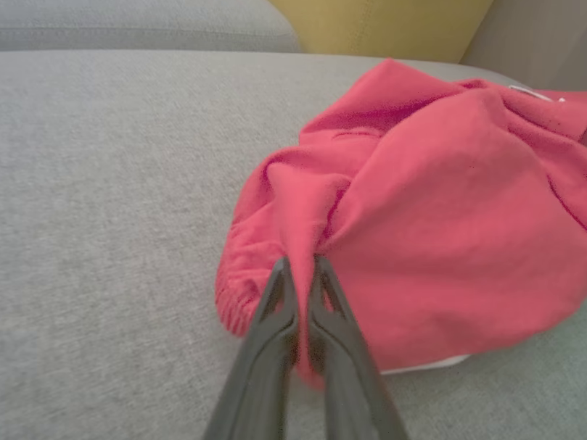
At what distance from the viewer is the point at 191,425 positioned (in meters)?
0.109

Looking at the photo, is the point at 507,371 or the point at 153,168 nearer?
the point at 507,371

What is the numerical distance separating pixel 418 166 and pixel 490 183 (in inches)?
1.63

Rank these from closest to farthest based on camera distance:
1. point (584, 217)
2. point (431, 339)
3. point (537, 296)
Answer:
1. point (431, 339)
2. point (537, 296)
3. point (584, 217)

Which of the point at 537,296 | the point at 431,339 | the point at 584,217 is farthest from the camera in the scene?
the point at 584,217

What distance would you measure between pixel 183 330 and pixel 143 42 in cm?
42.8

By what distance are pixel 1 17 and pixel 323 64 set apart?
0.340 metres

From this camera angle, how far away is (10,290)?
4.86 inches

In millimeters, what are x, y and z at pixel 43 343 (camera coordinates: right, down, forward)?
(-83, 41, 114)

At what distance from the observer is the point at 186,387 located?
0.381 ft

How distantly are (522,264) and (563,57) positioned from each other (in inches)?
25.68

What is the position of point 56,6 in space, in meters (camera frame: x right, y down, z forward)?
(-0.265, -0.239, 0.399)

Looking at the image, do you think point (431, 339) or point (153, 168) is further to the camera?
point (153, 168)

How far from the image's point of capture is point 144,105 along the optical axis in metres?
0.225

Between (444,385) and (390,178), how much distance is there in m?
0.089

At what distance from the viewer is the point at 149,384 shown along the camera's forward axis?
11.4cm

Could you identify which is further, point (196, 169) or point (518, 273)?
point (196, 169)

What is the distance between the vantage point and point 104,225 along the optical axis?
5.96 inches

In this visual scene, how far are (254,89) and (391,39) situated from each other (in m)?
0.404

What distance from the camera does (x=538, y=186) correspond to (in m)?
0.159

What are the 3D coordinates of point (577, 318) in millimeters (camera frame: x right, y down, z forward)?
(159, 55, 188)

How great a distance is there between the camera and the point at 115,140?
0.630 feet

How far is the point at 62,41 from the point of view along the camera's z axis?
1.298 ft
